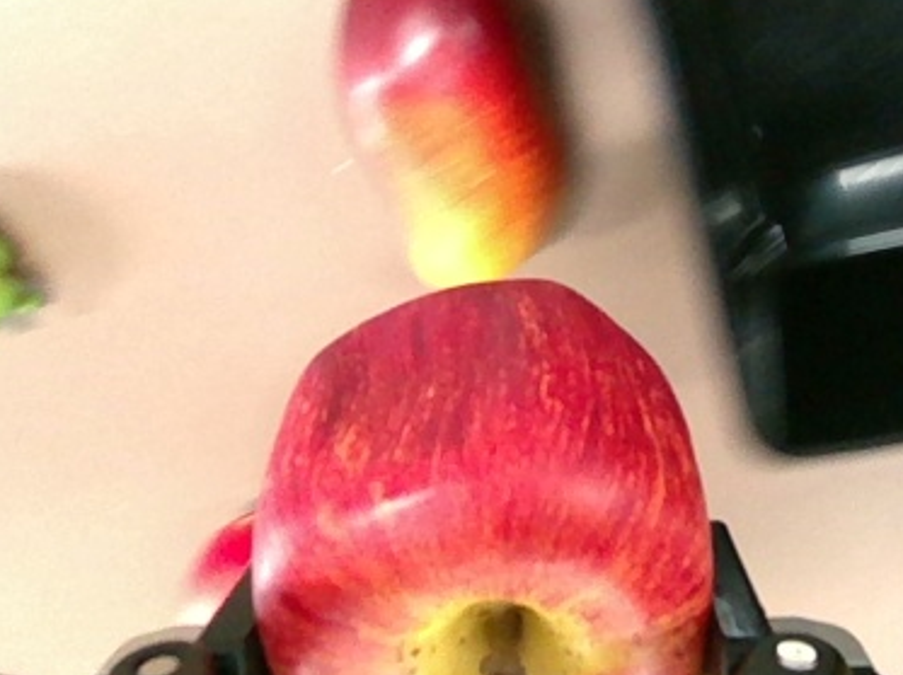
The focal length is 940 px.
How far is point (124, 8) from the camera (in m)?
0.34
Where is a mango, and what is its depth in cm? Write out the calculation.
Location: (451, 129)
Opposite edges: (352, 136), (537, 73)
Apparent span = sqrt((537 - 352)**2 + (136 - 73)**2) = 195 px
True span ~ 6.1 cm
Depth = focal length * true span / apparent span = 940 * 6.1 / 195 = 29.4 cm
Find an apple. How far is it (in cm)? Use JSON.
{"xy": [482, 531], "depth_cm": 11.2}
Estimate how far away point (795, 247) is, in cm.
34.0
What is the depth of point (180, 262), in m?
0.38
